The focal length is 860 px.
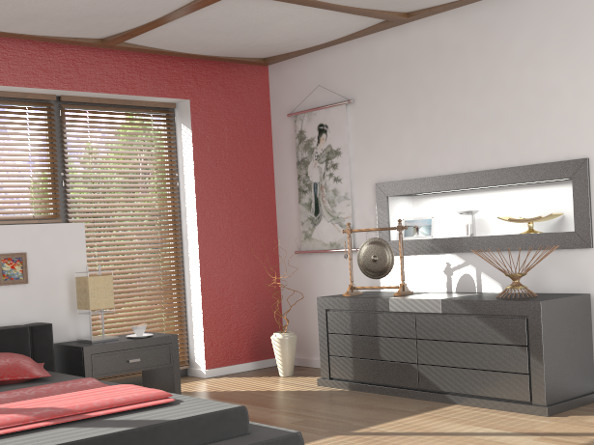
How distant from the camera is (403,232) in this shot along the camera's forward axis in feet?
19.9

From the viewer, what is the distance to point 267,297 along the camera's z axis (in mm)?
6848

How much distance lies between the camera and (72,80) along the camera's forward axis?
19.0 feet

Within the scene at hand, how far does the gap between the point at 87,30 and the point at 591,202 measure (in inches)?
123

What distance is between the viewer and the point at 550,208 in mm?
5442

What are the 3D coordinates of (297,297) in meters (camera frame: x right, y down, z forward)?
(0.00, 0.60, 6.81)

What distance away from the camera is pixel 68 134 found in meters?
5.95

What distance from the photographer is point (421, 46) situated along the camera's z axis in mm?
5835

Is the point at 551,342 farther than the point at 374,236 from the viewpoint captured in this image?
No

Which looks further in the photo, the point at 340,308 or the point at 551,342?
the point at 340,308

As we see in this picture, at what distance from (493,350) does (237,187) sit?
2645 mm

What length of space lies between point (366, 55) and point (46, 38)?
2.23m

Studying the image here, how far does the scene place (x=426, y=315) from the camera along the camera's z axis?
16.9 ft

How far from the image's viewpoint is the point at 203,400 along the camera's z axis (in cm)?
378

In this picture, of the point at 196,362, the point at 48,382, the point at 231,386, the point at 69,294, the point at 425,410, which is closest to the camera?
the point at 48,382

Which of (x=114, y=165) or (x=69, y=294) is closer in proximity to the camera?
(x=69, y=294)

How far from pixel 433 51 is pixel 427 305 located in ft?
5.71

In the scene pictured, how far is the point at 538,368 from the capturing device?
460cm

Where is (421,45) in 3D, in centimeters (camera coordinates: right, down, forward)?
(83, -117, 584)

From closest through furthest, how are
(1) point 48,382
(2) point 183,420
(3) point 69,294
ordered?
(2) point 183,420 → (1) point 48,382 → (3) point 69,294

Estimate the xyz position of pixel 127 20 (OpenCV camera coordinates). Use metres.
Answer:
(-1.00, -1.19, 5.04)

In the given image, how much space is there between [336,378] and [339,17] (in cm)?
234

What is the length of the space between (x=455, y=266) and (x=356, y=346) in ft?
2.72
